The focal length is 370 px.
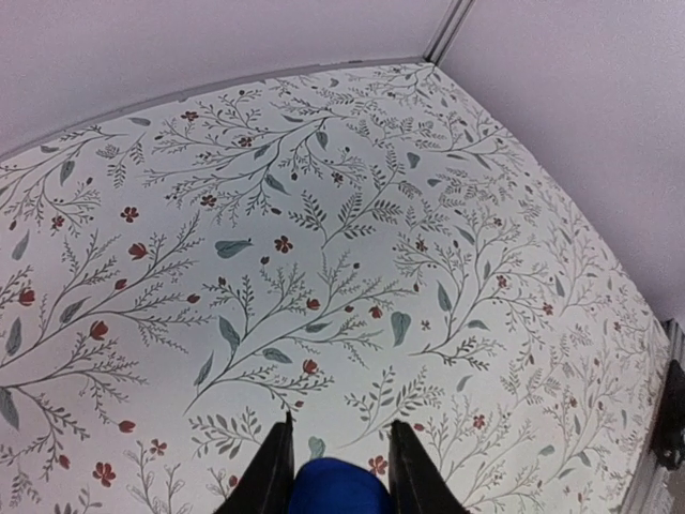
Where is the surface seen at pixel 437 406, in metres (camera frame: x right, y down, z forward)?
(0.082, 0.130, 0.282)

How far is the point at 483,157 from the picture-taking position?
503mm

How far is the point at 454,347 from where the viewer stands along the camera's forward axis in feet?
1.042

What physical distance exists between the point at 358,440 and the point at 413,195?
0.268m

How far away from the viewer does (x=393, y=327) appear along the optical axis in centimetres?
30.9

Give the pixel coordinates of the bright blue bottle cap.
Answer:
[340,487]

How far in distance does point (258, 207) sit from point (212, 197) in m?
0.044

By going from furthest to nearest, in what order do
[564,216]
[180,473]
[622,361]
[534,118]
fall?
[534,118]
[564,216]
[622,361]
[180,473]

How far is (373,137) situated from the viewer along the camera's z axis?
440mm

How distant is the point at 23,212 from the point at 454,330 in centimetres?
42.1

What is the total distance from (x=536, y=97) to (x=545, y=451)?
1.894 ft

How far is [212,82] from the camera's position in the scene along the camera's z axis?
41.7 centimetres

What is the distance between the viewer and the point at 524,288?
388mm

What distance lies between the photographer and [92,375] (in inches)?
8.29

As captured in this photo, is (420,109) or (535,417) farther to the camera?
(420,109)

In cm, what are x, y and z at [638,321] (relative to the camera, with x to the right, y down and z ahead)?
(48.0, 11.1, 44.4)

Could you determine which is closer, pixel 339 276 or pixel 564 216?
pixel 339 276

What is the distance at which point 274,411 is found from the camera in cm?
24.3
